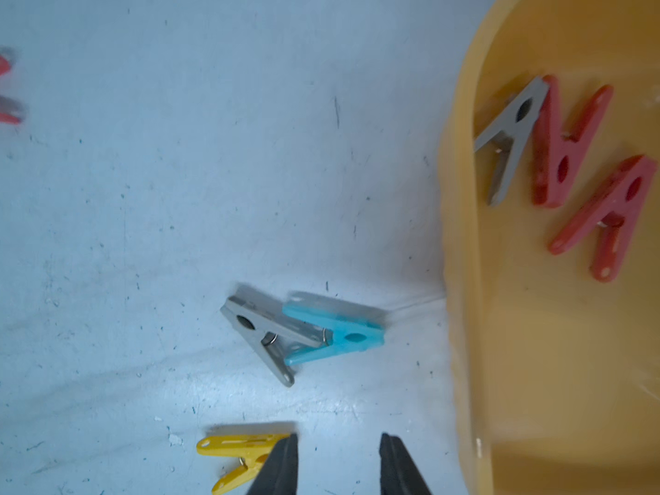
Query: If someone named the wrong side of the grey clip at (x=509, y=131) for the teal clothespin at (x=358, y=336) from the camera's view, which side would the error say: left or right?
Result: Right
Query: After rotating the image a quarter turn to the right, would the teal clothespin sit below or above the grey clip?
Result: Above
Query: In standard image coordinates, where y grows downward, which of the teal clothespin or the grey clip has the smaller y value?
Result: The grey clip
